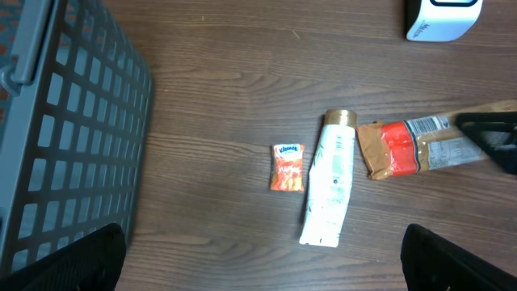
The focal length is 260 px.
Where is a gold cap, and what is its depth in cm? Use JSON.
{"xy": [338, 116], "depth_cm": 41.1}
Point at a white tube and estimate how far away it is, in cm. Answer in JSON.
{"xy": [331, 172], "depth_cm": 39.7}
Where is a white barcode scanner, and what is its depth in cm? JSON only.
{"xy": [440, 19], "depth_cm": 40.0}
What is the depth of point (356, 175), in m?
0.428
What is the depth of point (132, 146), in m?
0.390
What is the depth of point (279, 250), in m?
0.419
